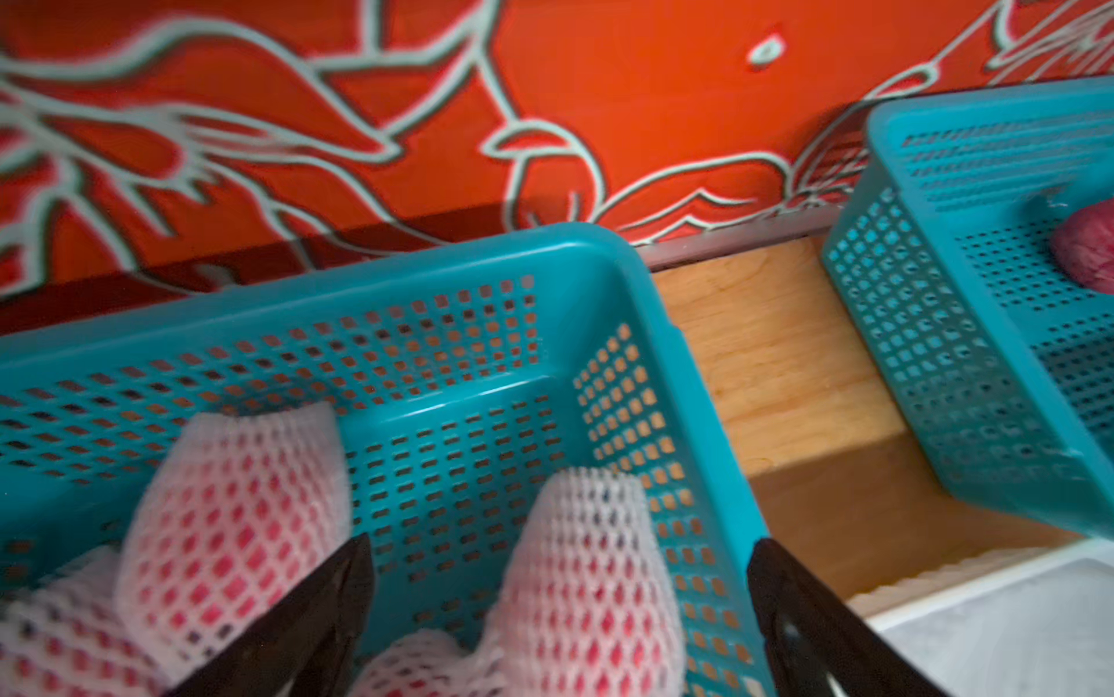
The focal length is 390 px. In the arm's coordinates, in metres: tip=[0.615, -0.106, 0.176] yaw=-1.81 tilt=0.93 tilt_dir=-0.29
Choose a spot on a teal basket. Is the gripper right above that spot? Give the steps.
Teal basket: pixel (988, 337)
Where the gripper would land: (549, 552)
Offset right in the picture ~ 0.218 m
Offset up in the picture ~ 0.089 m
Picture right, in the arm's axes = (cos(yaw), sin(yaw)) = (cos(-1.81), sin(-1.81)) = (-0.237, -0.972)
Picture up, in the arm's axes = (-sin(yaw), cos(yaw)) = (0.972, -0.237)
Move = offset right * picture right + offset up * picture up = 0.218 * (-0.237, -0.972) + 0.089 * (0.972, -0.237) = (0.035, -0.233) m
Target = tip + move = (0.615, -0.106) + (0.035, -0.233) = (0.650, -0.339) m
Length of the move = sqrt(0.035**2 + (-0.233)**2) = 0.236 m
Lined up (within 0.02 m)? 0.236 >= 0.02, so no
